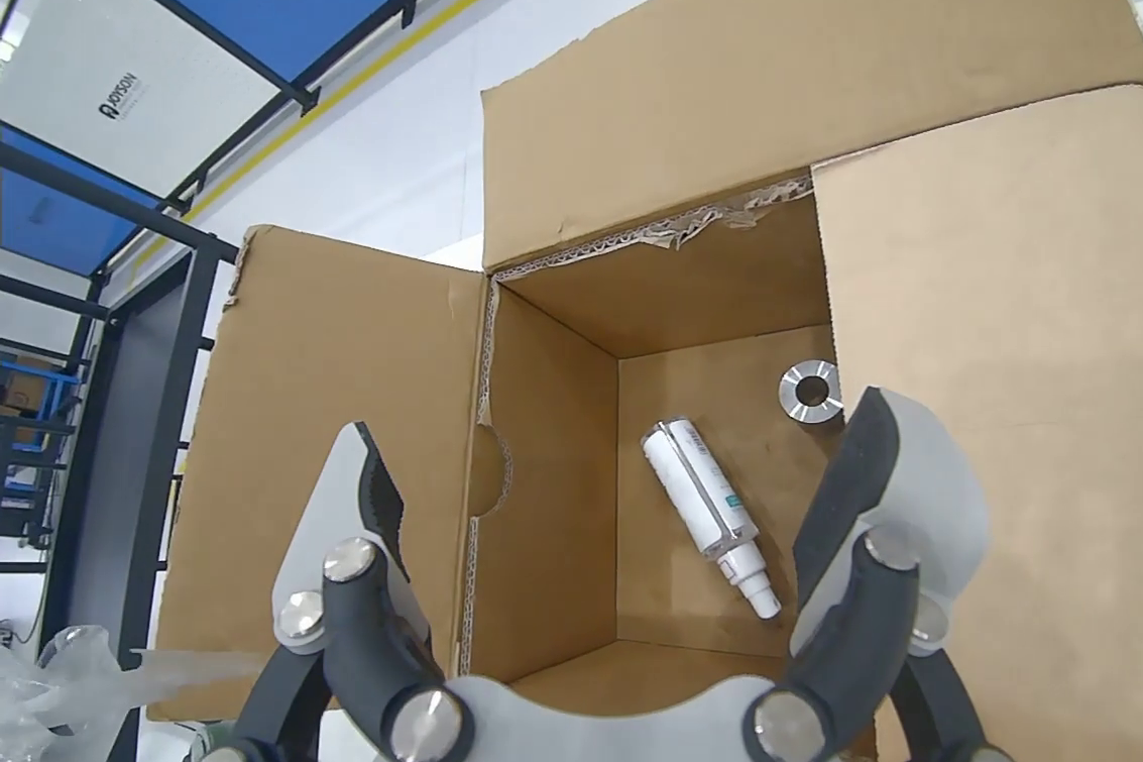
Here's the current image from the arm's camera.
The white bottle is roughly 38 millimetres across.
Between the brown cardboard box and the white bottle, the one lying at greater depth is the white bottle.
